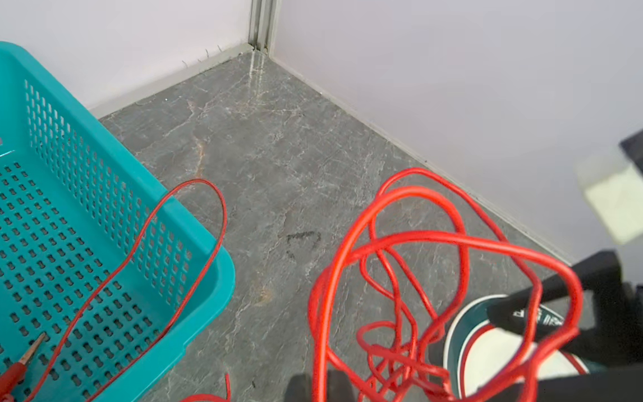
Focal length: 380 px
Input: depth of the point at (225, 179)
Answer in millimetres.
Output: 456 mm
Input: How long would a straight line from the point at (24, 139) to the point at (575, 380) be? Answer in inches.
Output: 19.9 in
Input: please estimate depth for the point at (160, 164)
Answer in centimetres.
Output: 44.6 cm
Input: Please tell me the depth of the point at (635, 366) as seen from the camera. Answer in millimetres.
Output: 162 mm
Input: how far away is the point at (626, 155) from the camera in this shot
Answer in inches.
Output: 6.2 in
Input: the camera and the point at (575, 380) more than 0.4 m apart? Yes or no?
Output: no
